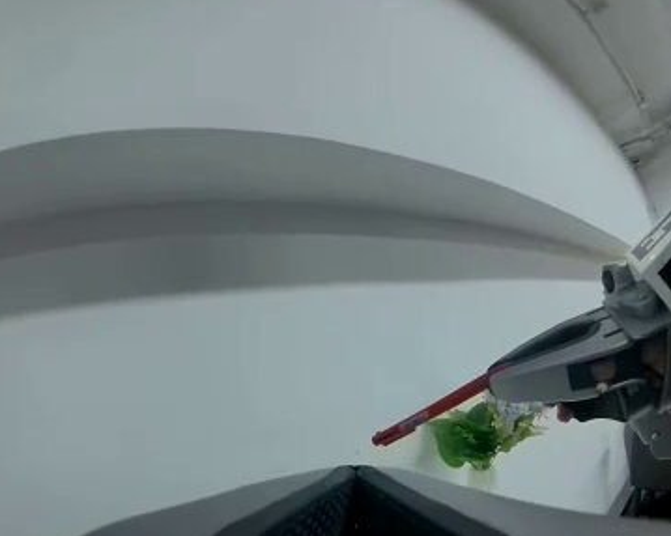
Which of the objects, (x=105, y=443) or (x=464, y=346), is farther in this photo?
(x=464, y=346)

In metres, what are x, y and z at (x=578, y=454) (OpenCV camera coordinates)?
(0.813, 0.579, 0.606)

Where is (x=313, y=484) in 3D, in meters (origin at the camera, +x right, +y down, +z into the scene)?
(-0.009, 0.070, 0.075)

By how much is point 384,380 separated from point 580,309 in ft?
2.98

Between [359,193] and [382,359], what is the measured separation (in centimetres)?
29.6

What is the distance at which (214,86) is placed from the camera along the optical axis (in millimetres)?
331

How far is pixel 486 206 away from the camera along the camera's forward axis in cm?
59.7

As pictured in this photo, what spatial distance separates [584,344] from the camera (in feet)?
0.46

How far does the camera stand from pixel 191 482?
0.969 ft

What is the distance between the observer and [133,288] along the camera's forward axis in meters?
0.37

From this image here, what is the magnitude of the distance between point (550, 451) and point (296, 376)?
762 mm

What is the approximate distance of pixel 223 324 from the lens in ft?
1.30

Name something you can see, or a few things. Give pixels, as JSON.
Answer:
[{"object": "pen", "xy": [432, 413]}]

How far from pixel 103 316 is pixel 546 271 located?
110.6 cm

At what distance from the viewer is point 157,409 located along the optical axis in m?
0.32

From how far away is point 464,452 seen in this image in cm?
34.3

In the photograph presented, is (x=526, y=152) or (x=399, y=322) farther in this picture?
(x=526, y=152)

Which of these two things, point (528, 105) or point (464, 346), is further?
point (528, 105)
